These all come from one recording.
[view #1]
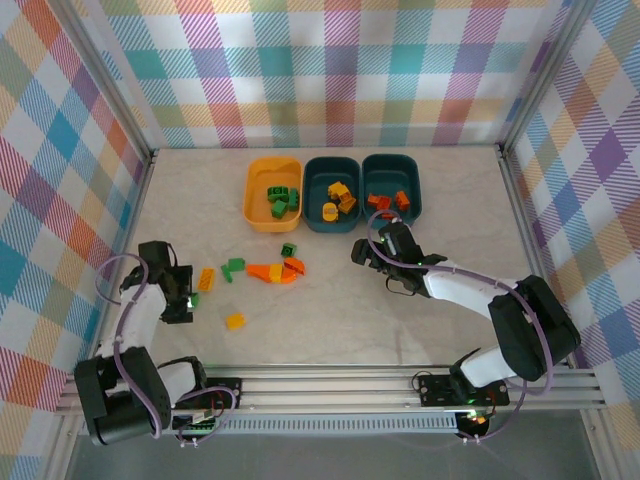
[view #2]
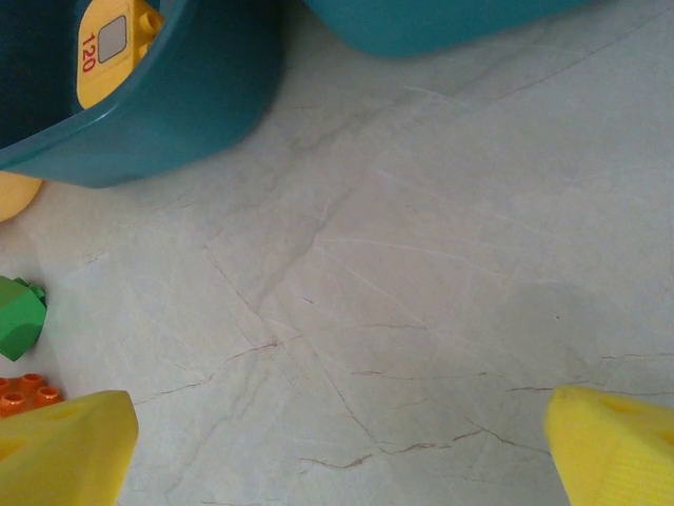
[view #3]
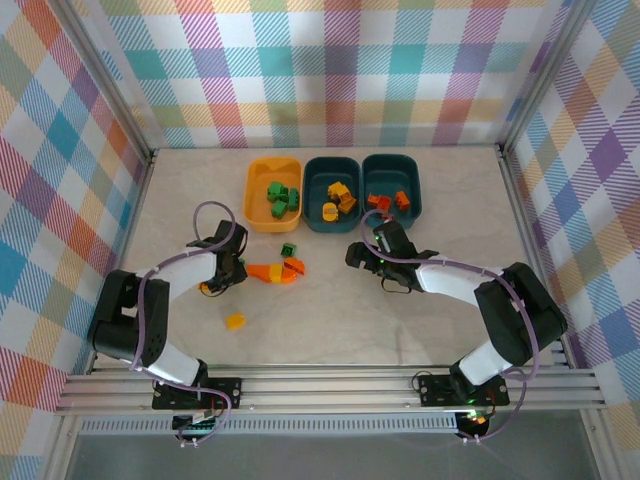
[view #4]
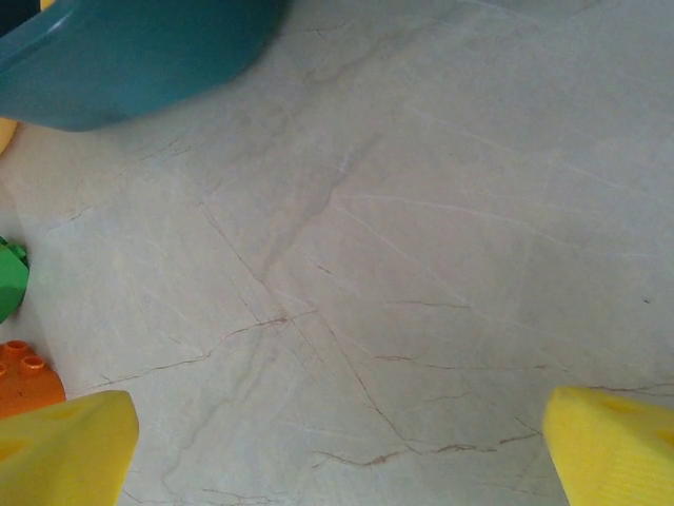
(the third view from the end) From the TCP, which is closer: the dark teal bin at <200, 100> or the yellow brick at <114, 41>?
dark teal bin
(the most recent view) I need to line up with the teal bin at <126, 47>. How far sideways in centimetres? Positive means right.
-5.9
